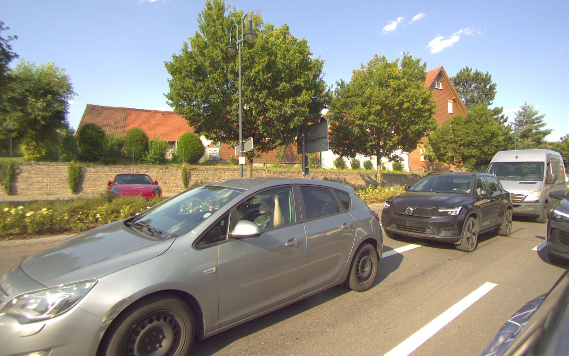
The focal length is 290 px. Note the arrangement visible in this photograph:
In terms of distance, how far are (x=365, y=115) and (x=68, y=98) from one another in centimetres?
1982

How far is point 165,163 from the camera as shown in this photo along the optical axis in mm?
22238

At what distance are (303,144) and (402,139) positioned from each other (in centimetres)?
799

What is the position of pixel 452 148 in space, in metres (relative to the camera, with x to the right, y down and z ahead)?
(13.85, -2.05, 23.68)

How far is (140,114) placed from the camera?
134 ft

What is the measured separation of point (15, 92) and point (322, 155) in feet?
77.7

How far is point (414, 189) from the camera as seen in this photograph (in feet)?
24.2

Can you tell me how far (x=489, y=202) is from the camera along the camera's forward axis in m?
6.66

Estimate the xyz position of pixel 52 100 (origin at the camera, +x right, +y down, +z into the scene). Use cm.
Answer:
(-1441, -451, 1857)

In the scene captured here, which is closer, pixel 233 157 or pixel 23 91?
pixel 23 91

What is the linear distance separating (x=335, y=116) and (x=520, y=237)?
12376mm

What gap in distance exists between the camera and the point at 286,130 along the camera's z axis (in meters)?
13.0

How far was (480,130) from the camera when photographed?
2248 centimetres

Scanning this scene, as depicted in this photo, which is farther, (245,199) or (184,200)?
(184,200)

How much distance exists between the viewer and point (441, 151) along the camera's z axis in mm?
24818

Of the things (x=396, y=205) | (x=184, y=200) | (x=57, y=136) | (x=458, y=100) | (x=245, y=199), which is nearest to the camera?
(x=245, y=199)

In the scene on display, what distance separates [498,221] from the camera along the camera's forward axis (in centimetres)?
693

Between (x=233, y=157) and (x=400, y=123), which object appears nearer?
(x=400, y=123)

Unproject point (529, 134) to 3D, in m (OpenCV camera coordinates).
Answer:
(35.47, -5.44, 41.97)

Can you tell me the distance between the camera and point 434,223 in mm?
5804

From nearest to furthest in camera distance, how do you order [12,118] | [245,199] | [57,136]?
1. [245,199]
2. [12,118]
3. [57,136]

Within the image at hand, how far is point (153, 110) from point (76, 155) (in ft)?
81.0

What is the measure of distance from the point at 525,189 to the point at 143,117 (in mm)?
41737
